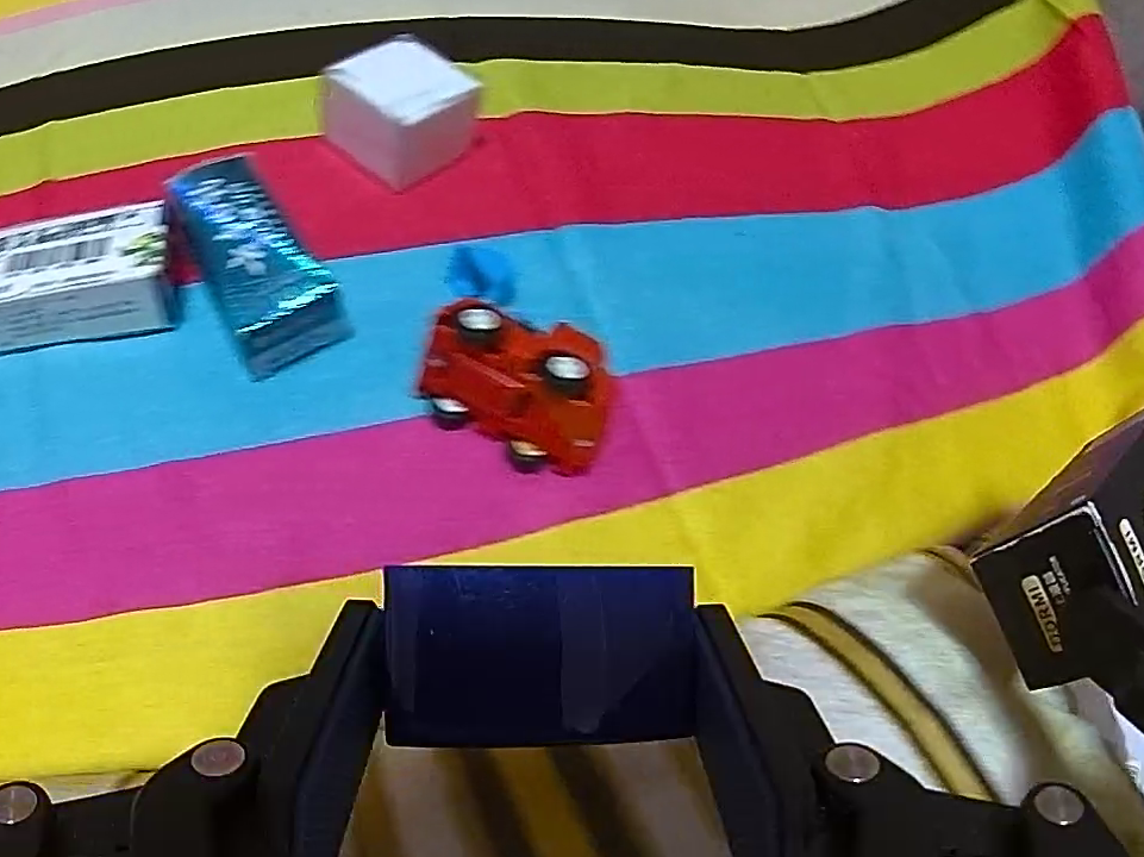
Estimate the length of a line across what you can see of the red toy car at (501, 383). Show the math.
Physical size ≈ 5.4 cm
Edges: (423, 359), (611, 418)
Apparent size = √((611 - 423)² + (418 - 359)²) = 197 px
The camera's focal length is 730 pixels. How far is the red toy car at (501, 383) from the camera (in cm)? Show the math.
Depth = focal length × physical size / apparent size = 730 × 5.4 / 197 = 20.0 cm
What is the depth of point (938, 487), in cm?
23.8
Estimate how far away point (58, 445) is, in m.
0.18
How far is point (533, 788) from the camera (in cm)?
13.4
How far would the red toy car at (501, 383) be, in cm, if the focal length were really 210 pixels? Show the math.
Depth = focal length × physical size / apparent size = 210 × 5.4 / 197 = 5.8 cm
